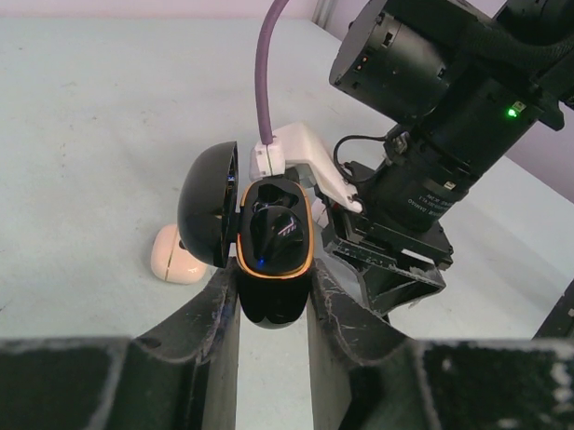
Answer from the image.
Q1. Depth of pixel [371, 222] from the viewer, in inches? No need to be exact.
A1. 10 inches

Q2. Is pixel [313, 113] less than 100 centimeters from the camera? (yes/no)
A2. yes

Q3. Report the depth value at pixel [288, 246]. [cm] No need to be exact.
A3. 11 centimeters

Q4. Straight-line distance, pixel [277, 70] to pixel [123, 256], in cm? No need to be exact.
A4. 45 centimeters

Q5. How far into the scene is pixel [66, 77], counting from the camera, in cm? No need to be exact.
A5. 47 centimeters

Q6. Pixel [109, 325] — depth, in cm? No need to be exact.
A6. 28 centimeters

